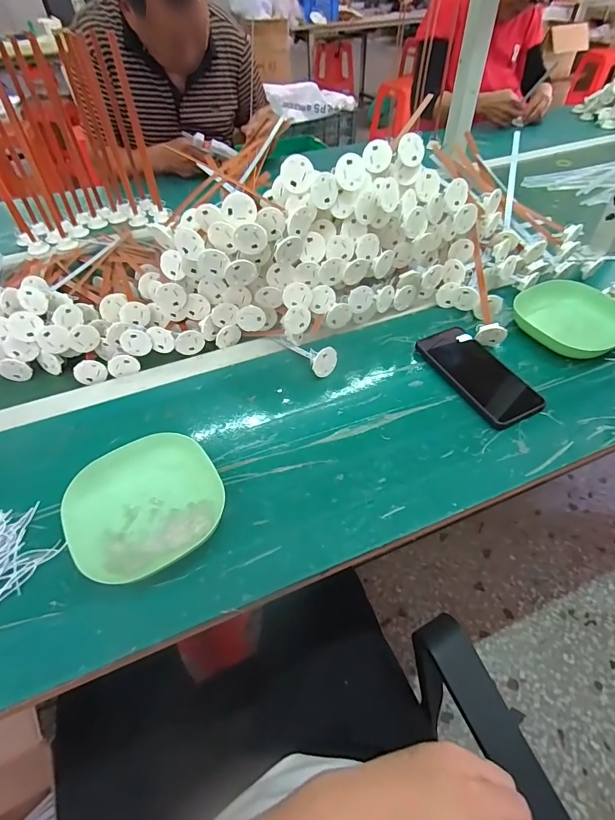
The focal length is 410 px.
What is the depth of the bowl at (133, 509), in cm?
40.8
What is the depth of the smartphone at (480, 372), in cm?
52.3
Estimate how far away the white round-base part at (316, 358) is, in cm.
55.9
